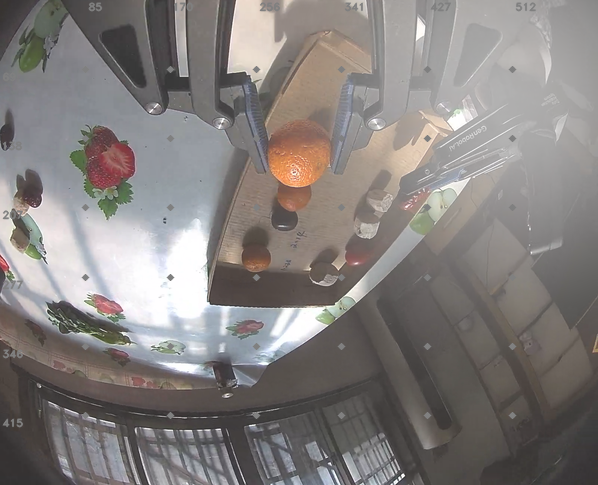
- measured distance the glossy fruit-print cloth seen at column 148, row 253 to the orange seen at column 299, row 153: 216 millimetres
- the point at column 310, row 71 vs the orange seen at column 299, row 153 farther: the point at column 310, row 71
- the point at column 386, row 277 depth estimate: 1569 millimetres
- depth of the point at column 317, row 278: 304 millimetres
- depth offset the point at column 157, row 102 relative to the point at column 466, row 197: -1277 millimetres
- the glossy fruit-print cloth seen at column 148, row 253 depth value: 218 millimetres
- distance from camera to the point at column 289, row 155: 105 millimetres
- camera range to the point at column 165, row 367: 447 millimetres
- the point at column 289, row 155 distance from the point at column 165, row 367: 643 millimetres
